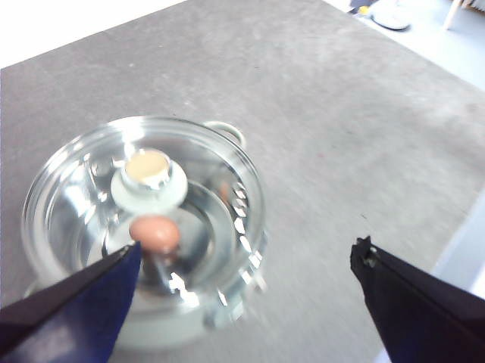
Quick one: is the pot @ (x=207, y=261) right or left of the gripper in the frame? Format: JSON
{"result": "left"}
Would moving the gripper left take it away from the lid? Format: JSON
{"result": false}
